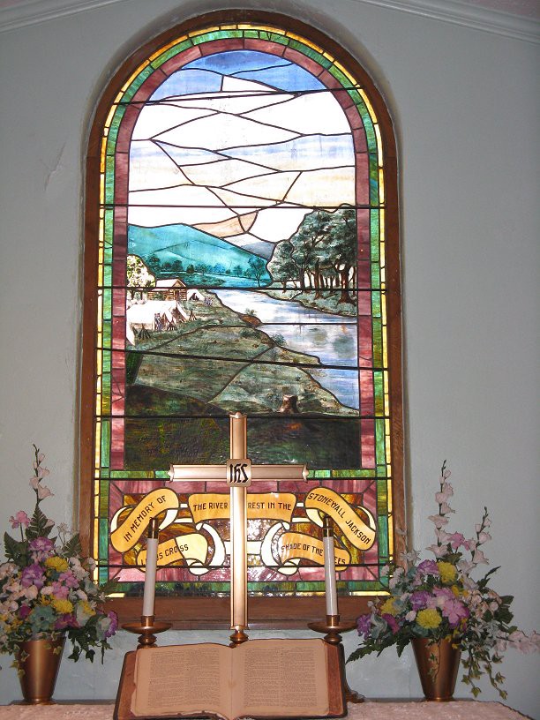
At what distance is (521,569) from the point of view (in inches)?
153

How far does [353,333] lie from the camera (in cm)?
426

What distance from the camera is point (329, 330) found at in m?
4.27

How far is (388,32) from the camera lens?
4480 mm

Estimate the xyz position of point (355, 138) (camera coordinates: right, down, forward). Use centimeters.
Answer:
(42, -110, 451)

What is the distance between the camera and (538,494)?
13.0 feet

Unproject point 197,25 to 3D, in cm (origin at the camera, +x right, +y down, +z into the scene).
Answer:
(-37, -170, 464)

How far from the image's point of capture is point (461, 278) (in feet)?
13.7

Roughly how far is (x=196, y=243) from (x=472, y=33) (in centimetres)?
170

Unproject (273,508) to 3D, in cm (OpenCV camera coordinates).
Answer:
(1, 66, 403)

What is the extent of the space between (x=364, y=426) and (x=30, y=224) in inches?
71.2

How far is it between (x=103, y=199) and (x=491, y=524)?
7.69 feet

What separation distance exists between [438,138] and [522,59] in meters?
0.58

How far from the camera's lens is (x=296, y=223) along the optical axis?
4.41 m

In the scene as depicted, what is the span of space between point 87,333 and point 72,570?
1.15 metres

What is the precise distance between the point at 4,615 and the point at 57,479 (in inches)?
31.3

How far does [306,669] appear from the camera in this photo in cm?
285

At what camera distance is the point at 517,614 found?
12.6 ft

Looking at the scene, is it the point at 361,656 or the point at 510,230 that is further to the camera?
the point at 510,230

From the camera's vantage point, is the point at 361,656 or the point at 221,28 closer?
the point at 361,656

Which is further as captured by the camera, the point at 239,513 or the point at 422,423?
the point at 422,423
